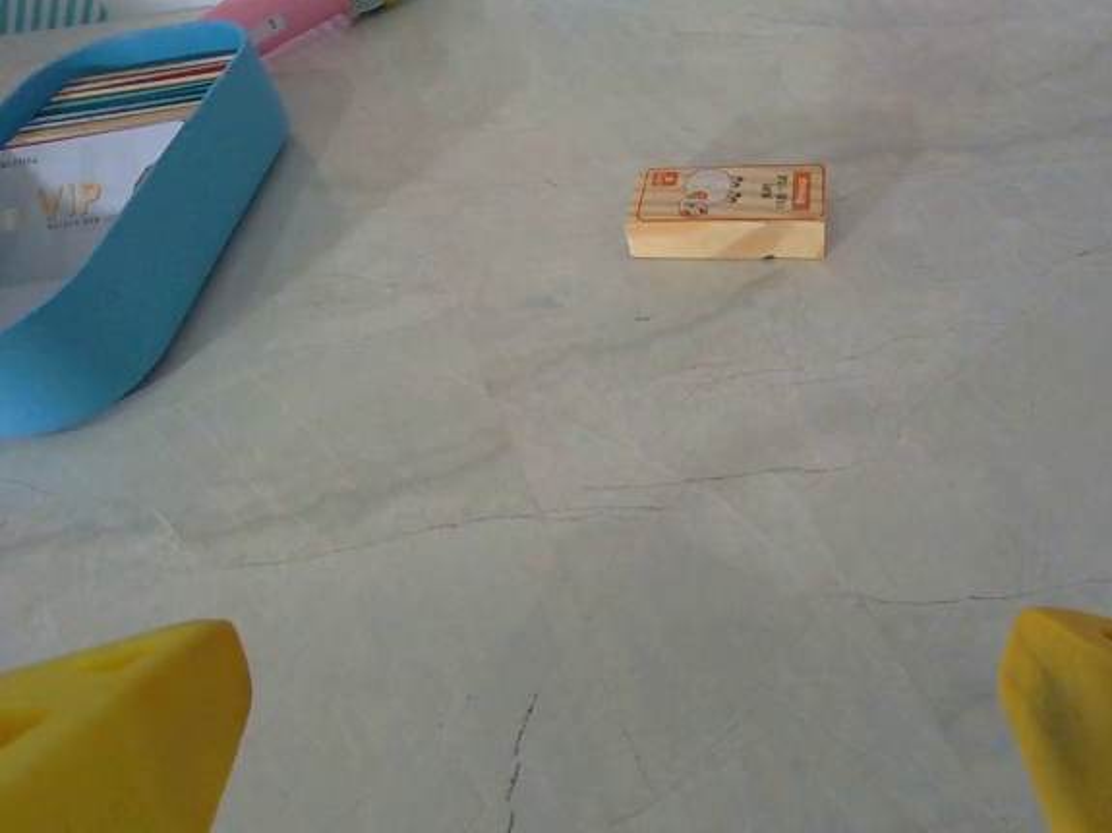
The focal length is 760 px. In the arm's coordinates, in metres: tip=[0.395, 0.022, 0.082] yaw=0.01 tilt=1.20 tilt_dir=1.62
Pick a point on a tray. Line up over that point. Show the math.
Tray: at (146, 271)
Where the gripper would land: (664, 800)
Offset right in the picture: about -0.155 m
Offset up in the picture: about 0.148 m
Picture right, in the arm's axes = (cos(yaw), sin(yaw)) = (cos(0.01), sin(0.01)) = (1.000, 0.010)
Picture up, in the arm's axes = (-sin(yaw), cos(yaw)) = (-0.010, 1.000)
Move = offset right * picture right + offset up * picture up = -0.155 * (1.000, 0.010) + 0.148 * (-0.010, 1.000) = (-0.156, 0.146) m
Target = tip + move = (0.395, 0.022) + (-0.156, 0.146) = (0.239, 0.168) m
Length of the move = sqrt((-0.156)^2 + 0.146^2) = 0.214 m
Lined up before the move (within 0.02 m)? 0.214 >= 0.02, so no
